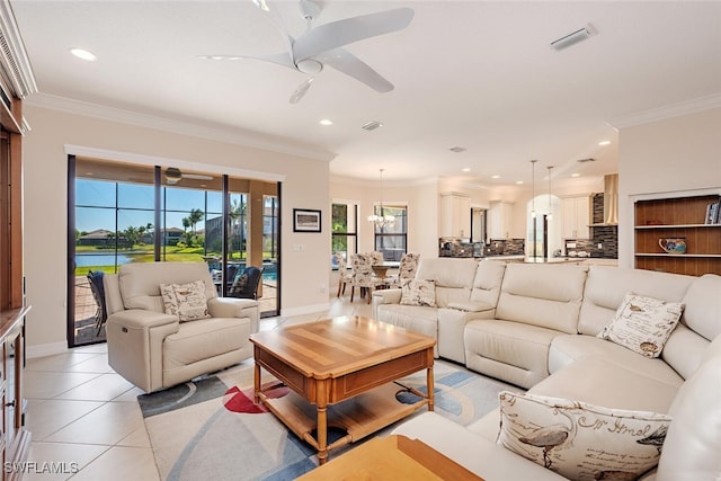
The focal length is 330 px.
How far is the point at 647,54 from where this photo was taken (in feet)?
8.93

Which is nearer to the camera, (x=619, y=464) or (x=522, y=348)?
(x=619, y=464)

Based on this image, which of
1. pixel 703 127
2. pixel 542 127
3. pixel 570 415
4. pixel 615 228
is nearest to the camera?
pixel 570 415

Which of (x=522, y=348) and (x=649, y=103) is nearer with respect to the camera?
(x=522, y=348)

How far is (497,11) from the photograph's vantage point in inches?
85.7

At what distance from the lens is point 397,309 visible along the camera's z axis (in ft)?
12.2

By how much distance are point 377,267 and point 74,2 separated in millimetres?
5323

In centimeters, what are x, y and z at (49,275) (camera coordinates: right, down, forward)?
(-339, 38, 359)

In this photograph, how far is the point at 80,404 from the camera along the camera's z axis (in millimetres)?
2490

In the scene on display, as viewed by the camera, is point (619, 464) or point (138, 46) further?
point (138, 46)

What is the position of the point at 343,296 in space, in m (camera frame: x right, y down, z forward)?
(-0.39, 1.25, 7.32)

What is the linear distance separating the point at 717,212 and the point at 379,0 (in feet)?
14.2

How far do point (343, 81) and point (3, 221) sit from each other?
2.68 m

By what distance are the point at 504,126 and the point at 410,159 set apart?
2062 millimetres

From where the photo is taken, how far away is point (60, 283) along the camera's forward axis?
3.66 m

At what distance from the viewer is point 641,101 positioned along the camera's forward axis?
3682 millimetres

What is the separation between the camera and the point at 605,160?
633 centimetres

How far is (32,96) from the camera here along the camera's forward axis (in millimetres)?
3434

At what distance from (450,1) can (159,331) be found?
3.15 m

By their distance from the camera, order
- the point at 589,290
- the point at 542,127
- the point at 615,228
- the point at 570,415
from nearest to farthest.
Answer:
the point at 570,415 → the point at 589,290 → the point at 542,127 → the point at 615,228

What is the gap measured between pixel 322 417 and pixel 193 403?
1.30 meters

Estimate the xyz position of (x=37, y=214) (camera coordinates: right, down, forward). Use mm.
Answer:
(-3467, -278, 3541)

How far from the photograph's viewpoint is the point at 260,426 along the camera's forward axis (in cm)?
220
